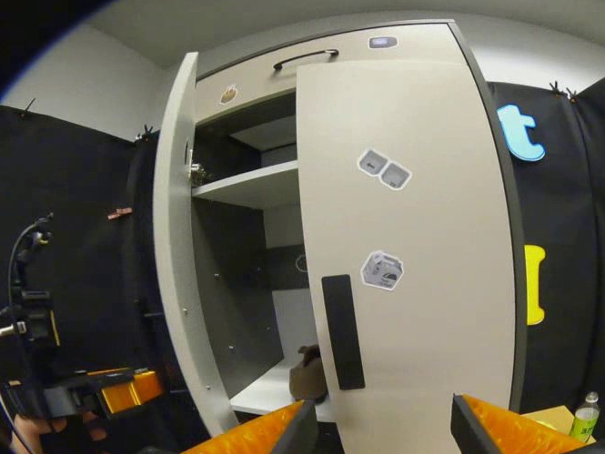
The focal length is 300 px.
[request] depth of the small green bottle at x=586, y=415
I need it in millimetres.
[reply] 275
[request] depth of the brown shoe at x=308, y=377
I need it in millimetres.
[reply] 445
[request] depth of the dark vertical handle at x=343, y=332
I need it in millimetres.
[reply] 313
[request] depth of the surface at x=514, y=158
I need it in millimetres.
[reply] 838
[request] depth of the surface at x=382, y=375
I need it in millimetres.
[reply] 307
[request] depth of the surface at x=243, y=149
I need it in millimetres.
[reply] 690
